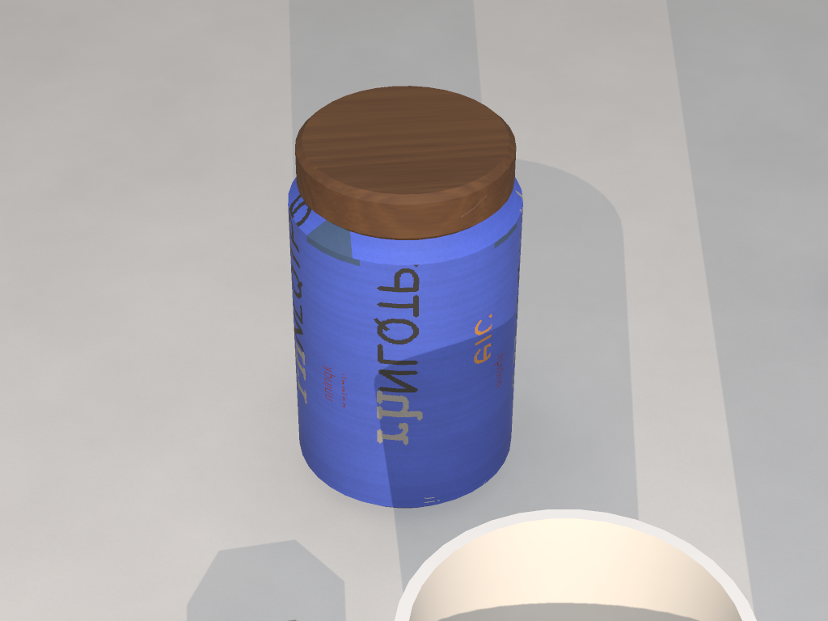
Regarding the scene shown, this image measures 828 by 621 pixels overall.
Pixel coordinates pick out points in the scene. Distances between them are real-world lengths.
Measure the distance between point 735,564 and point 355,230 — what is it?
0.155 metres

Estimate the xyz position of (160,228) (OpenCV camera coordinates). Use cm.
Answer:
(-9.7, -3.1, 65.6)

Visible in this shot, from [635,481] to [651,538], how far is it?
0.551 ft

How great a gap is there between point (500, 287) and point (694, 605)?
0.142 m

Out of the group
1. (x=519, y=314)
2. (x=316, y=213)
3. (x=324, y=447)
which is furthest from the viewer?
(x=519, y=314)

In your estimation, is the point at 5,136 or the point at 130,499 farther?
the point at 5,136

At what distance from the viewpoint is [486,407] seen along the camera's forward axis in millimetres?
515

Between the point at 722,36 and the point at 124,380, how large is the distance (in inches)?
13.47

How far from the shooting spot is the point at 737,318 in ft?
2.010

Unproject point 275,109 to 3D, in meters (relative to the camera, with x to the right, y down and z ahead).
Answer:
(-0.059, -0.085, 0.728)

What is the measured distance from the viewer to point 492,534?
0.379 m

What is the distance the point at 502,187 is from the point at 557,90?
0.273 metres

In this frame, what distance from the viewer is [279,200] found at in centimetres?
67.2

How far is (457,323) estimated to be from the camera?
1.600 feet

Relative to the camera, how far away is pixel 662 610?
384 mm

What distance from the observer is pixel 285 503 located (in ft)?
1.758

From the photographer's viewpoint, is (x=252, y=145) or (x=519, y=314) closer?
(x=519, y=314)

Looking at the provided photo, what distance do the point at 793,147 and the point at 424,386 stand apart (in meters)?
0.272

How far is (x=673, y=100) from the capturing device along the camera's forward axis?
735 millimetres

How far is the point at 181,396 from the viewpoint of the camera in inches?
22.72

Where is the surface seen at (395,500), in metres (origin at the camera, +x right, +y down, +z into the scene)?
(-0.006, 0.058, 0.524)

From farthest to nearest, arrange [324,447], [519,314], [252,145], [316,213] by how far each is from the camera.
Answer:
[252,145]
[519,314]
[324,447]
[316,213]

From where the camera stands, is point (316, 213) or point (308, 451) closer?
point (316, 213)
